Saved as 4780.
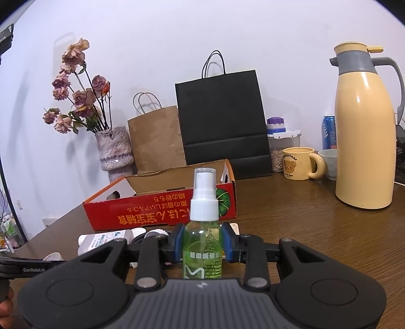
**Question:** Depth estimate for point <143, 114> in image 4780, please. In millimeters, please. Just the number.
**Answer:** 621

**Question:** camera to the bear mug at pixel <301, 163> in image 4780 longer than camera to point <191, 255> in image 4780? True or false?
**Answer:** True.

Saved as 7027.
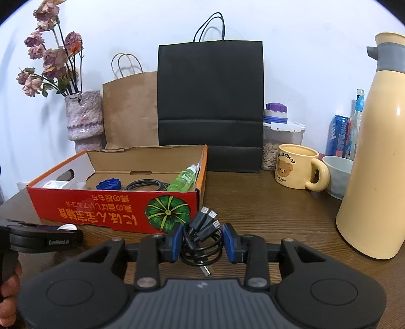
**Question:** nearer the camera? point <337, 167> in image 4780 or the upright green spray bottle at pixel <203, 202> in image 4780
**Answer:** upright green spray bottle at pixel <203, 202> in image 4780

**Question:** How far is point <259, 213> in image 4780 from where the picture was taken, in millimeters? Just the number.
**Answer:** 341

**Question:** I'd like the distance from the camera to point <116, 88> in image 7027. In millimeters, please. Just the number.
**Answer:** 471

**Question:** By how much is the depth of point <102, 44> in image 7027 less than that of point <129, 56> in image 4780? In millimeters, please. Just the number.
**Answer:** 149

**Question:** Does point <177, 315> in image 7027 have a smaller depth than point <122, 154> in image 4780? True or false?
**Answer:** True.

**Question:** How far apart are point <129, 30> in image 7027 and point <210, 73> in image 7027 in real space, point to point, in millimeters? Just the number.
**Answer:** 356

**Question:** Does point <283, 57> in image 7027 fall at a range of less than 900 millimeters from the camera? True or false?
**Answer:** True.

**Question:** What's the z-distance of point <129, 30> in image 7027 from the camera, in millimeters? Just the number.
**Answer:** 424

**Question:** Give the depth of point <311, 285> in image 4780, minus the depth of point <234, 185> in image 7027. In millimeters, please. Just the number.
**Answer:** -341

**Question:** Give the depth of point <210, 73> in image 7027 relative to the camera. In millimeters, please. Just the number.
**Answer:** 377

